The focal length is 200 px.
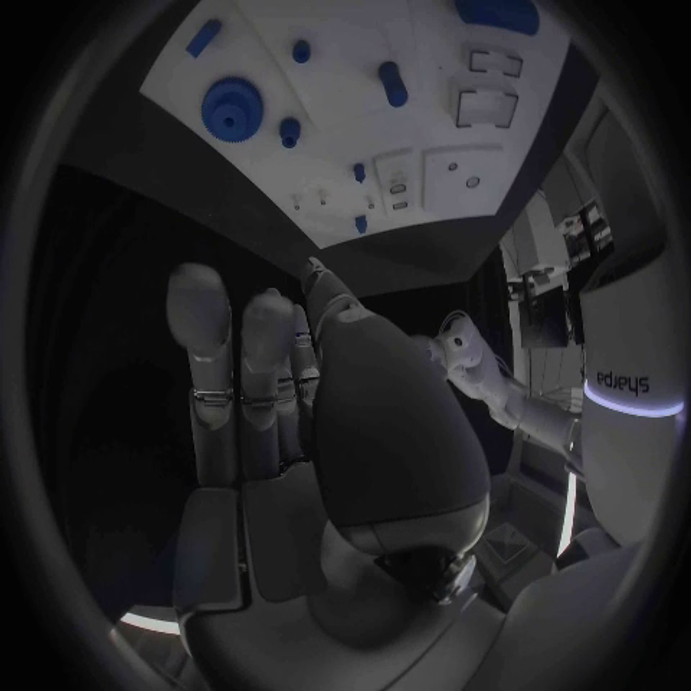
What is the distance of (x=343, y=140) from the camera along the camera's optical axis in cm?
18.0

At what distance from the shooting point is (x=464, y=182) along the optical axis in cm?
21.9

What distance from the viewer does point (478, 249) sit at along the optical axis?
427 millimetres

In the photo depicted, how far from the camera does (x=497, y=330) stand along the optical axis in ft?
3.907

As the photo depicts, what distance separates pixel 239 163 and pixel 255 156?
0.078ft

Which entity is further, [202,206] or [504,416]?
[504,416]

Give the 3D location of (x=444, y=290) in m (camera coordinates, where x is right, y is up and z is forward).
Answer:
(0.770, 0.327, 1.305)

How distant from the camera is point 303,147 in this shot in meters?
0.183

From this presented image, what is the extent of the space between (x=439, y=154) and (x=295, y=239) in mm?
297

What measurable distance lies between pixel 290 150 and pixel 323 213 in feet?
0.424

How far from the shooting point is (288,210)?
0.290 m

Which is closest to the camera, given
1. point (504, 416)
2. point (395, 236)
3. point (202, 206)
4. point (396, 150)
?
point (396, 150)

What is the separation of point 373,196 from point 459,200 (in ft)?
0.506

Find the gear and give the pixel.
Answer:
(232,107)

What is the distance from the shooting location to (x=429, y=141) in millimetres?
174

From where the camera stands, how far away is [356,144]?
18.6 centimetres

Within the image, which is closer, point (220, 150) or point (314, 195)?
point (220, 150)

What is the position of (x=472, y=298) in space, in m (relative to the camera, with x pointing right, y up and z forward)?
(1.012, 0.283, 1.268)
